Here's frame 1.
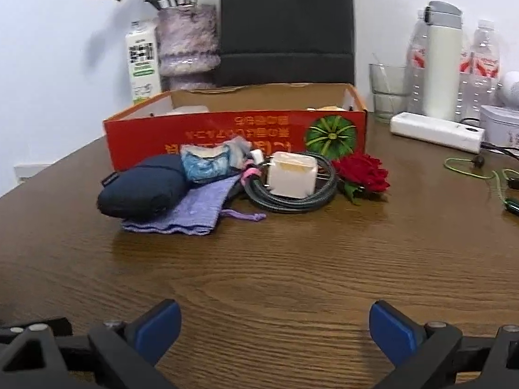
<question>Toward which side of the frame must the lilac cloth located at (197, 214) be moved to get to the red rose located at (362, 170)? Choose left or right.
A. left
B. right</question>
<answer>B.</answer>
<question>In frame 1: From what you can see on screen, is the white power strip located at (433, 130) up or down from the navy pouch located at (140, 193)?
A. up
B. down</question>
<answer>A.</answer>
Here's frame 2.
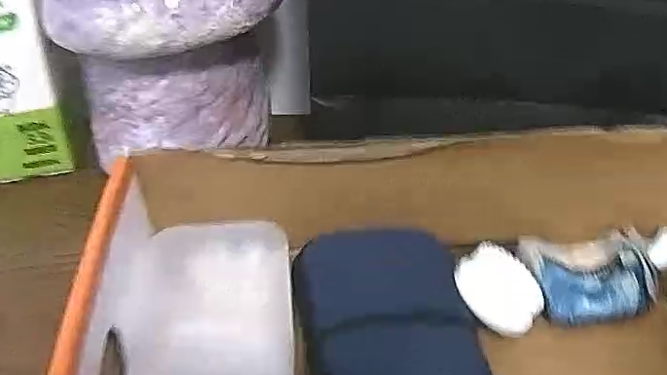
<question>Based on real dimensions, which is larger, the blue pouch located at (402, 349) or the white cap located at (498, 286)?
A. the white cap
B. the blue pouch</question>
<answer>B.</answer>
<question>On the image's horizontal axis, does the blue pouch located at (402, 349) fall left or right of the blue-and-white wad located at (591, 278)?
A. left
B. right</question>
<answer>A.</answer>
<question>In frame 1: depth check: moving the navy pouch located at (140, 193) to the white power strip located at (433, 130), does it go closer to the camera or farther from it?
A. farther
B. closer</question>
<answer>A.</answer>
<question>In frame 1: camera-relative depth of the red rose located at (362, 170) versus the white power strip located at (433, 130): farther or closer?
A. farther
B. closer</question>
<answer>B.</answer>
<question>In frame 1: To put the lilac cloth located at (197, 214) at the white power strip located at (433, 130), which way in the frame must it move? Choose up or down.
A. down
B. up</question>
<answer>B.</answer>
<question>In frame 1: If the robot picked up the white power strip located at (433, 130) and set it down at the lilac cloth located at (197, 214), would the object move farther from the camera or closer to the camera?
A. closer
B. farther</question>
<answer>A.</answer>
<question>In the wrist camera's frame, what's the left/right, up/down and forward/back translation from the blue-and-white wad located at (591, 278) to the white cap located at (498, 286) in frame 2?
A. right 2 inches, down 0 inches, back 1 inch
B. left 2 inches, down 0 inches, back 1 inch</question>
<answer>B.</answer>
